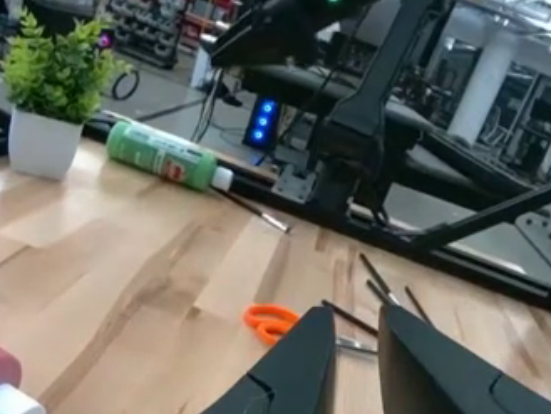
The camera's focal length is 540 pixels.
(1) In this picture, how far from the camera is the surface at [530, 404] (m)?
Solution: Looks like 0.06 m.
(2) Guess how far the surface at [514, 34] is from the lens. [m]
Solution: That's 4.18 m.
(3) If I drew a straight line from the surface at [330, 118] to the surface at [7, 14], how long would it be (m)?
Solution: approx 4.23 m
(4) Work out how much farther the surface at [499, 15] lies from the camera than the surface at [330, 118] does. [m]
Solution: About 3.46 m.
